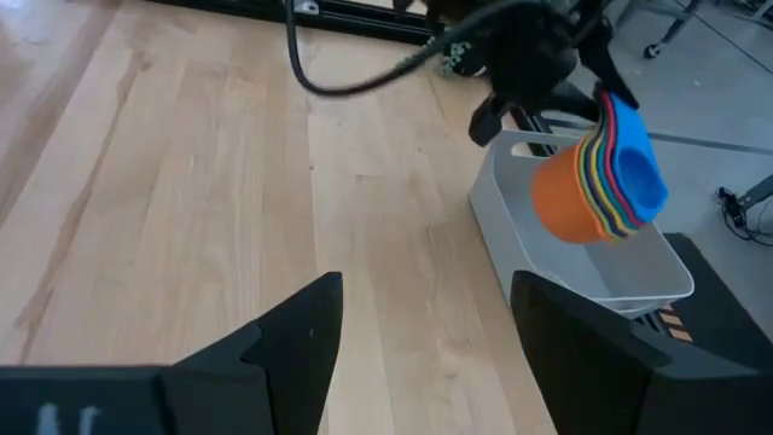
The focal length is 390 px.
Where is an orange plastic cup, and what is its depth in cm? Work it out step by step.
Position in the image: (559, 201)
Edges: (550, 157), (577, 241)
Size in pixels = √((577 − 550)² + (241 − 157)²) = 88 px
True size ≈ 7.2 cm
Distance from the camera = focal length × true size / size in pixels = 390 × 7.2 / 88 = 31.9 cm
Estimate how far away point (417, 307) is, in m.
0.340
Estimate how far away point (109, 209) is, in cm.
32.2
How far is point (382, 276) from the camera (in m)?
0.351
